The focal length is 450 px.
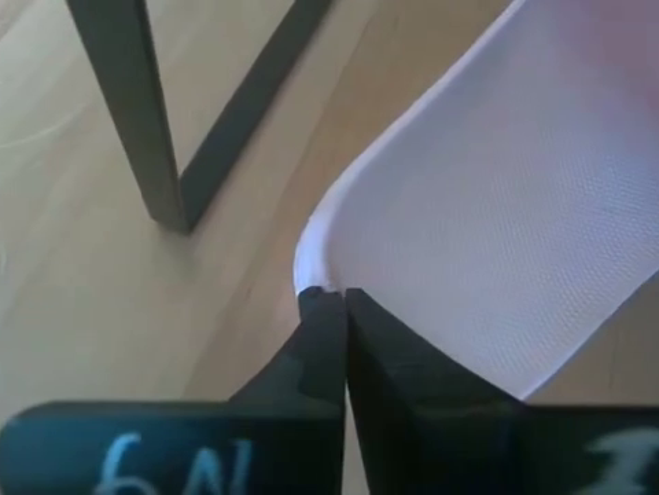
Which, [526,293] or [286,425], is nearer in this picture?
[286,425]

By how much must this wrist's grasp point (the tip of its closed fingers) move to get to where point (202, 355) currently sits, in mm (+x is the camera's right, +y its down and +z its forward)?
(-36, 9, 4)

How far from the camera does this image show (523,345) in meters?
0.152

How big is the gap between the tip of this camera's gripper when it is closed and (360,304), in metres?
0.011

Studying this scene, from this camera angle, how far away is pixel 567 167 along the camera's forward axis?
0.172 meters

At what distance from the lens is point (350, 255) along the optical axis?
13.8 centimetres

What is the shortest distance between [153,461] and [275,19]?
15.0 centimetres

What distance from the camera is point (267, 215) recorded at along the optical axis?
0.130m

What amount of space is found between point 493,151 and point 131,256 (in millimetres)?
127

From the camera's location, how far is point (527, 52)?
17.5 cm

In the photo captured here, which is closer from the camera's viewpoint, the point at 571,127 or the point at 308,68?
the point at 308,68

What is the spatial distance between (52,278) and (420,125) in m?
0.122

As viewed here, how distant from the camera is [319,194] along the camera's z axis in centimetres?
13.7

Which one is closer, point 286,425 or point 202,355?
point 286,425

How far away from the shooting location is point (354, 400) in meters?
0.084

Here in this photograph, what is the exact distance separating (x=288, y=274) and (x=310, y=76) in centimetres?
6.9

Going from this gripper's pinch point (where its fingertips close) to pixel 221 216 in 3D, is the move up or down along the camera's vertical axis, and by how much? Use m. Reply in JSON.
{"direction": "up", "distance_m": 0.027}

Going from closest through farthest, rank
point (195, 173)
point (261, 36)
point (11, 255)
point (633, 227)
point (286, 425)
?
point (286, 425) < point (11, 255) < point (195, 173) < point (261, 36) < point (633, 227)

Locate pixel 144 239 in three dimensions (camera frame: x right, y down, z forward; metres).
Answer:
(-0.050, -0.002, 0.116)

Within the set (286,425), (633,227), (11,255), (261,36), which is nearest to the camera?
(286,425)

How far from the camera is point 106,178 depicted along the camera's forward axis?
0.385 feet

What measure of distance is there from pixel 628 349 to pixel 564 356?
26 millimetres

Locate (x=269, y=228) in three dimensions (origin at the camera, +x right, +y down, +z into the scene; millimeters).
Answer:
(-18, -5, 129)

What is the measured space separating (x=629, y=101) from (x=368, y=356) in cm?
17.5

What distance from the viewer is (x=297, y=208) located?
0.438 feet

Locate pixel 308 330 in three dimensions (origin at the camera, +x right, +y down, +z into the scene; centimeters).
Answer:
(-0.4, 1.6, 8.4)

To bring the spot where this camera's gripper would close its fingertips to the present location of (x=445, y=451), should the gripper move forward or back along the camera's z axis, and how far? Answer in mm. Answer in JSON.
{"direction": "back", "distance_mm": 61}
